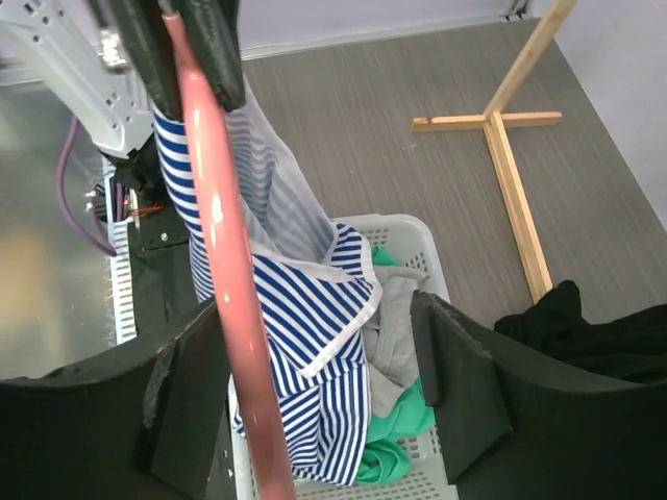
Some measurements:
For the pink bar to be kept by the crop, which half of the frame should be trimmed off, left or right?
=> right
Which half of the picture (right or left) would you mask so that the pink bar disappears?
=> left
